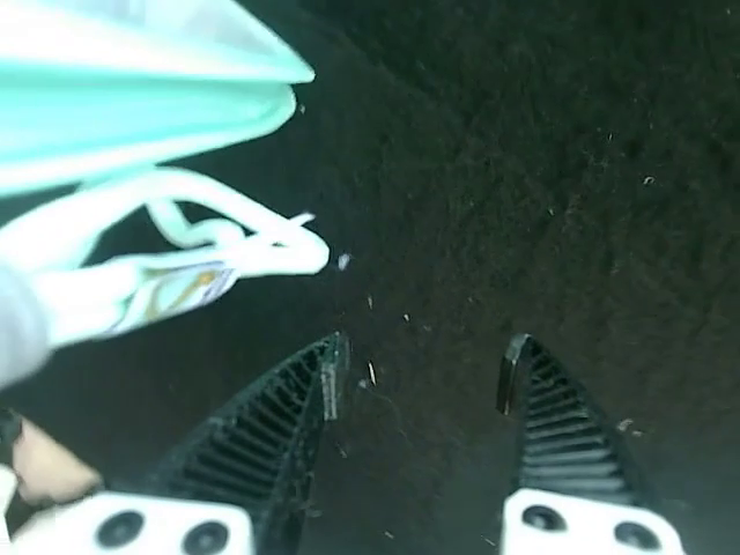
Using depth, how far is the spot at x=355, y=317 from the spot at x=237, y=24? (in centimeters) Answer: 12
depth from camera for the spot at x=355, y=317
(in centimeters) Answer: 21
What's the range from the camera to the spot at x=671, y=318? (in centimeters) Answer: 21
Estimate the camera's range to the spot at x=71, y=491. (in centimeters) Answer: 23
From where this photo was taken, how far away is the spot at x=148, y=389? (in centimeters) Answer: 22
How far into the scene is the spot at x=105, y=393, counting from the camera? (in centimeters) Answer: 22
